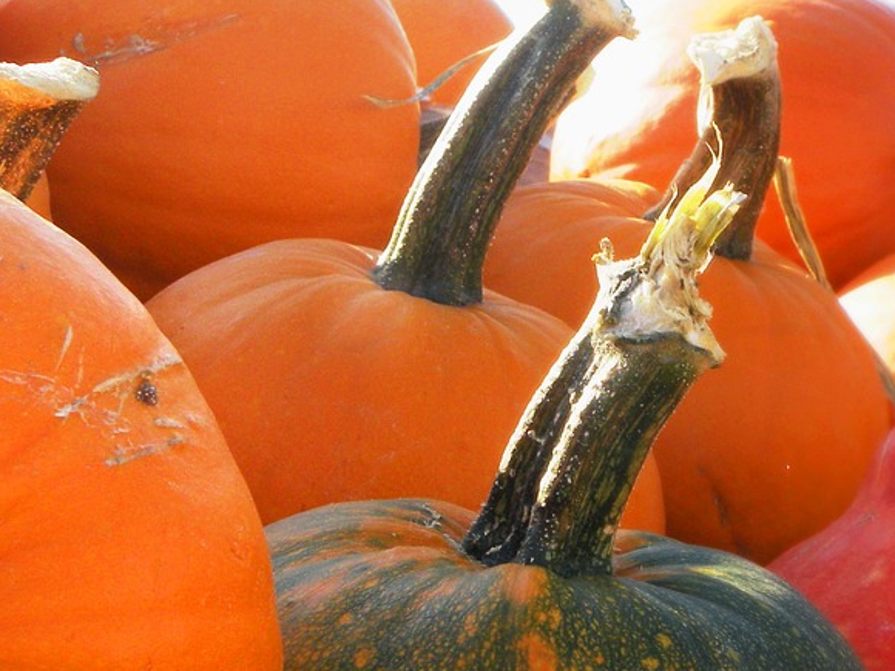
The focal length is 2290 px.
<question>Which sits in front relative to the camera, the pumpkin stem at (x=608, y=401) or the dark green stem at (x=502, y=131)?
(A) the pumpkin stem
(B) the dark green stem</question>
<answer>(A) the pumpkin stem</answer>
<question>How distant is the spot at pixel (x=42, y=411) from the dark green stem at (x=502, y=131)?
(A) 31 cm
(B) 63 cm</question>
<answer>(A) 31 cm</answer>
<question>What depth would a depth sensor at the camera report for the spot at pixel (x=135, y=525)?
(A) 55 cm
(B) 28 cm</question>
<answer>(A) 55 cm</answer>
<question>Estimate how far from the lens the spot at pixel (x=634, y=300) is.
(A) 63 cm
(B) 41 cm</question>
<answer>(A) 63 cm</answer>
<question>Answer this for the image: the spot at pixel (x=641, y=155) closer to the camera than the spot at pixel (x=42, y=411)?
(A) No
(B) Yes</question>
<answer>(A) No</answer>
